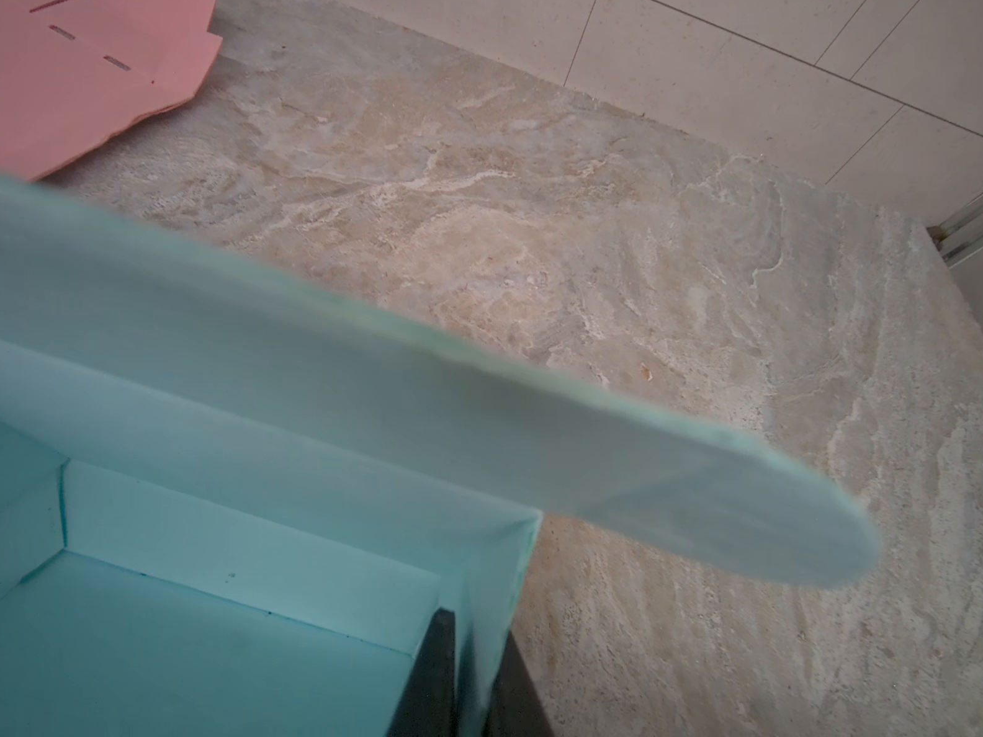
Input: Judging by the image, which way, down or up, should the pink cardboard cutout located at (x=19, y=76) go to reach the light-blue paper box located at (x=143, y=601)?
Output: Down
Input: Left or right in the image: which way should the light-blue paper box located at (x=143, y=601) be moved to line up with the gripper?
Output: Right
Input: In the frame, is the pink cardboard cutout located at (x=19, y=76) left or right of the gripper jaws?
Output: Left
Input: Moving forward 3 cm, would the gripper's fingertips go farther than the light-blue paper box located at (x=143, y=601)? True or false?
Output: False
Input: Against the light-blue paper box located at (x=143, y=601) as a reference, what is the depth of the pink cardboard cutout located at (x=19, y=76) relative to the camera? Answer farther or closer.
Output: Farther
